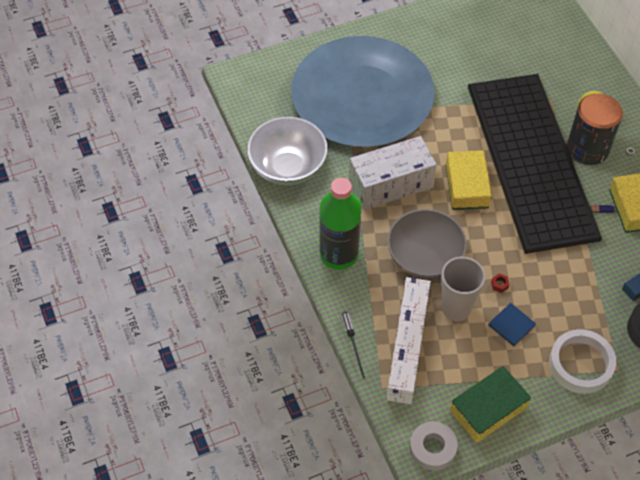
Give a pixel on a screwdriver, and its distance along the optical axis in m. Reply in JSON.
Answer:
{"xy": [351, 334], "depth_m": 1.798}

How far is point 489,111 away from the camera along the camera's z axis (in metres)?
2.028

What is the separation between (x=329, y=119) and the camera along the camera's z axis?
2031mm

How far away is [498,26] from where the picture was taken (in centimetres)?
216.1

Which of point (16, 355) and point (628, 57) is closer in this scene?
point (628, 57)

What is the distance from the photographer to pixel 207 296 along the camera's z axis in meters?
2.669

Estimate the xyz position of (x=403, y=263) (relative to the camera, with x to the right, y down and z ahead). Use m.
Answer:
(0.134, 0.038, 1.867)

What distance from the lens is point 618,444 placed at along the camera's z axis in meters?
2.477

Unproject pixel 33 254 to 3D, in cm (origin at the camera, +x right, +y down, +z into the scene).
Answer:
(-67.3, 3.4, 272.8)

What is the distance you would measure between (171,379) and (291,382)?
10.40 inches

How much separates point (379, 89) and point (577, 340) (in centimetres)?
58.4

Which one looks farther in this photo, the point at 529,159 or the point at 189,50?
the point at 189,50

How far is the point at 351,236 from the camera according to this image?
5.904ft

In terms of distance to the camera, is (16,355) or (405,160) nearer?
(405,160)

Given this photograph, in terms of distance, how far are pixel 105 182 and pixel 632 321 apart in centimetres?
148.0

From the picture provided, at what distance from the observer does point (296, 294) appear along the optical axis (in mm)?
2673

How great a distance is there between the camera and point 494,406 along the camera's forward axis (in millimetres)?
1705

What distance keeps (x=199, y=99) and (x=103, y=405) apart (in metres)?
0.871
